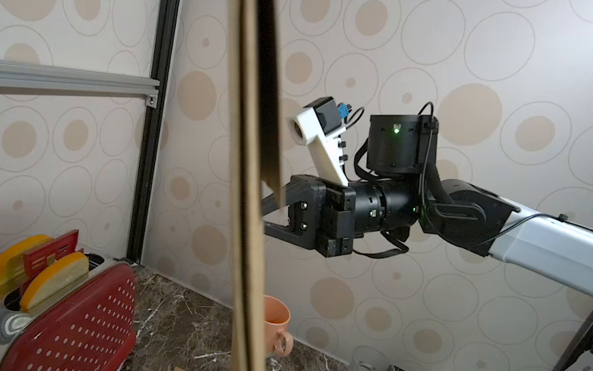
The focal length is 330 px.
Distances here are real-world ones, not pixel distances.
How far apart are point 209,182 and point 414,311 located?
1.821ft

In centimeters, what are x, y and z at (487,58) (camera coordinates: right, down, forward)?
(33.6, -21.0, 65.8)

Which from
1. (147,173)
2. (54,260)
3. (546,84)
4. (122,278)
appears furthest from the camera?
(147,173)

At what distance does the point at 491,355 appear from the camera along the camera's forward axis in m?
0.748

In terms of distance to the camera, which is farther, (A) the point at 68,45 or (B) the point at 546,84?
(B) the point at 546,84

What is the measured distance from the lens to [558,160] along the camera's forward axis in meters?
0.664

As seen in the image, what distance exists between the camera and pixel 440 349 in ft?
2.522

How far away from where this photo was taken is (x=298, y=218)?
0.357 meters

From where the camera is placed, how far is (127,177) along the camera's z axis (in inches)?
31.02

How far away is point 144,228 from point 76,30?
1.588 feet

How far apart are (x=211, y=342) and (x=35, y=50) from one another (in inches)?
23.11

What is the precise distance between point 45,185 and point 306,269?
57.6cm

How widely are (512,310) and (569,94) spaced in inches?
15.45

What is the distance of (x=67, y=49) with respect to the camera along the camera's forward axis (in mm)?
538

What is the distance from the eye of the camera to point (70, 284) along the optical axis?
41.0cm

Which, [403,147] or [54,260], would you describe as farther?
[54,260]

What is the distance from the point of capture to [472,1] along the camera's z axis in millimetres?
648

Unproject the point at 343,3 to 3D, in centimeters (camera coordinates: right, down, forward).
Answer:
(8.6, -33.2, 68.9)

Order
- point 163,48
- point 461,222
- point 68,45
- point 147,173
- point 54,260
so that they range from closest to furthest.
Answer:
point 461,222, point 54,260, point 68,45, point 163,48, point 147,173

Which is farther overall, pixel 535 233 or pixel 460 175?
pixel 460 175

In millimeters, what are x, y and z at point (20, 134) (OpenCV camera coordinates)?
(-454, -79, 495)

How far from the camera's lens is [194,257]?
863mm

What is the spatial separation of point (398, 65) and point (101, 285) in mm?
640
